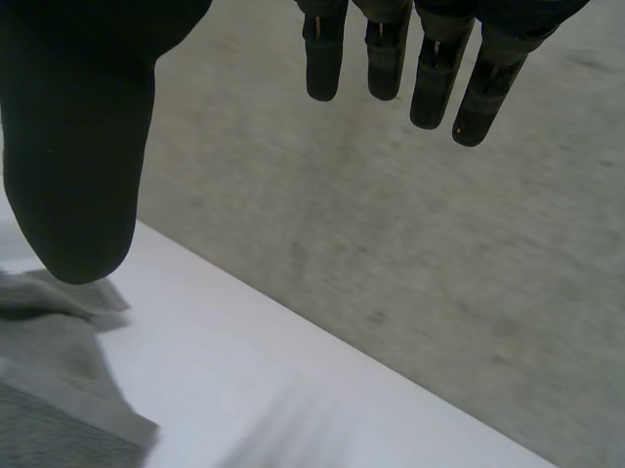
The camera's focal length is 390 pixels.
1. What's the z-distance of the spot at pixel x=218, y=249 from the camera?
The estimated depth of the spot at pixel x=218, y=249 from the camera is 77.8cm.
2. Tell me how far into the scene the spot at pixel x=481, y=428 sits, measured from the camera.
The spot at pixel x=481, y=428 has a depth from the camera of 61.3cm.
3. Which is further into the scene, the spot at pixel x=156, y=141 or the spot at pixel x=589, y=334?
Measured from the camera, the farther of the spot at pixel x=156, y=141 and the spot at pixel x=589, y=334 is the spot at pixel x=156, y=141.
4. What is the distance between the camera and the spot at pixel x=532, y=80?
The depth of the spot at pixel x=532, y=80 is 57.2cm.
